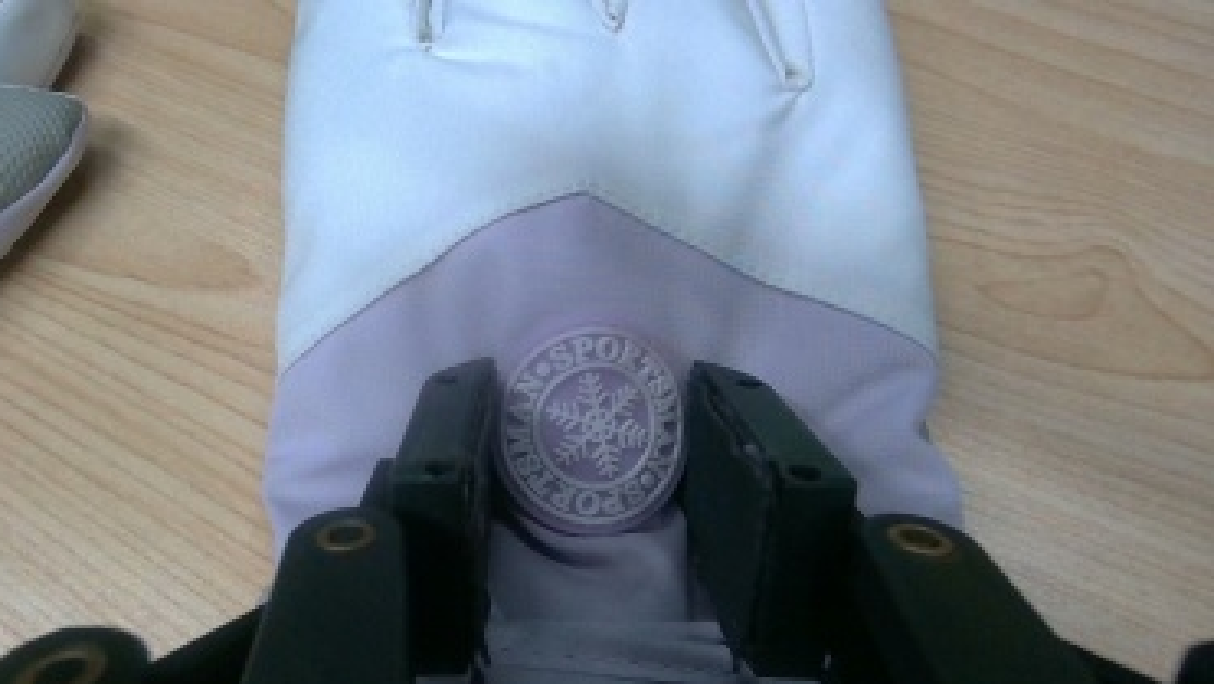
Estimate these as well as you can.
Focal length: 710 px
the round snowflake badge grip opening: 2.2 centimeters
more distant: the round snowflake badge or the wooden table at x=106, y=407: the wooden table
